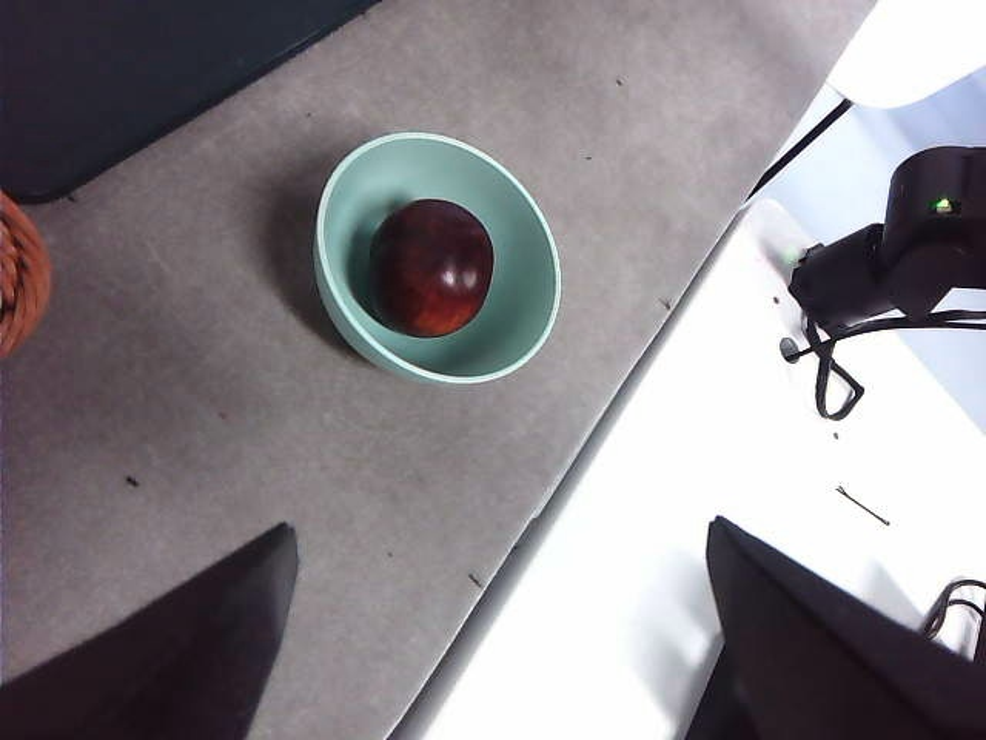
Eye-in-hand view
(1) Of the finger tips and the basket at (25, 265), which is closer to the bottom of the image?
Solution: the finger tips
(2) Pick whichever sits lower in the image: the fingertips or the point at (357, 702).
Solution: the point at (357, 702)
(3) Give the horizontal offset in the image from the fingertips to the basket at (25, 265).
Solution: left: 15.7 cm
